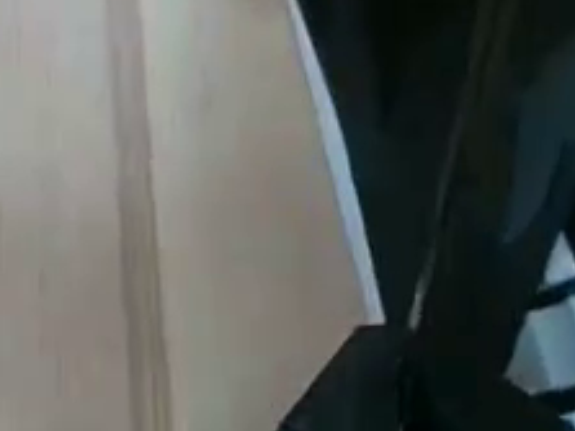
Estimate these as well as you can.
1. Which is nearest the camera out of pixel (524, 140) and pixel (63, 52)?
Pixel (524, 140).
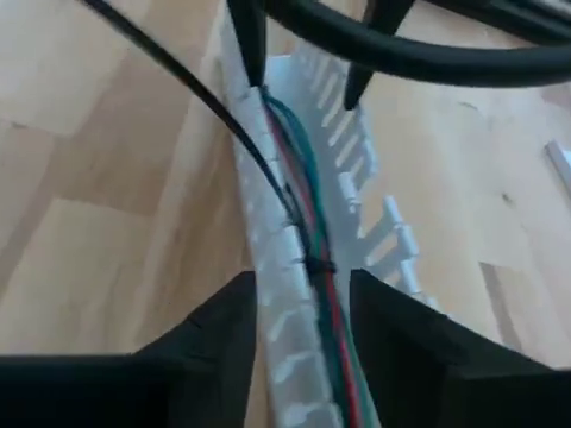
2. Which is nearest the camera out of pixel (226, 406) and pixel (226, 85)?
Pixel (226, 406).
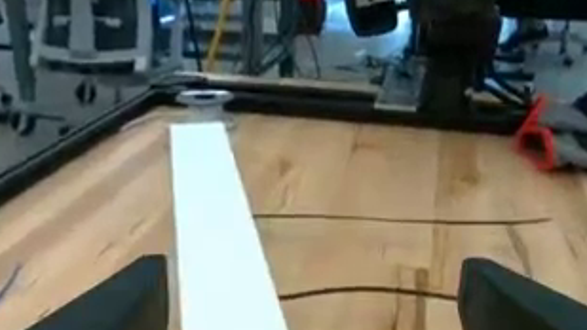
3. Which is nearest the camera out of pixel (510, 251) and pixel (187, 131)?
Pixel (510, 251).
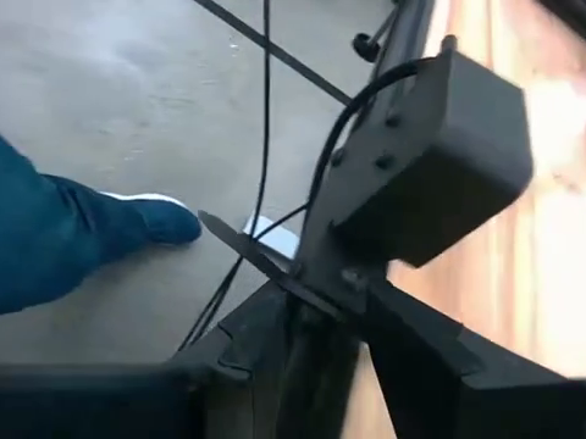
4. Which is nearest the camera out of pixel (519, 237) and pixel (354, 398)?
Pixel (354, 398).
